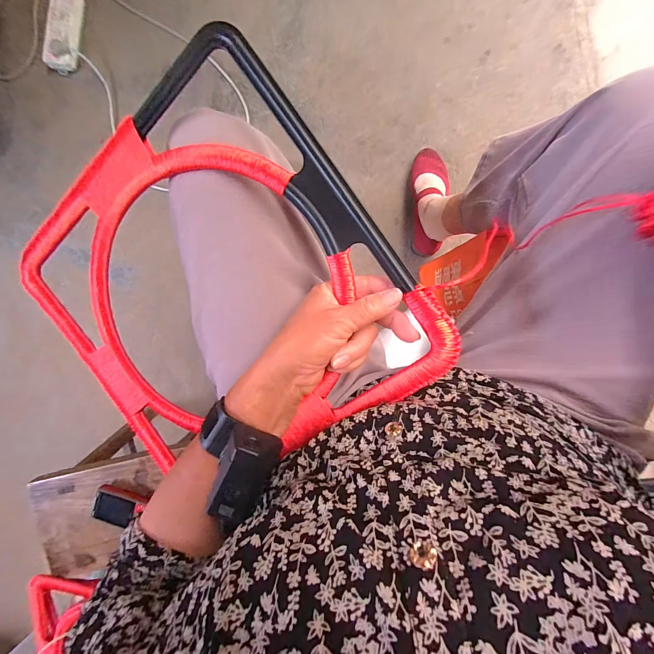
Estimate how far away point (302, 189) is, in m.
0.281
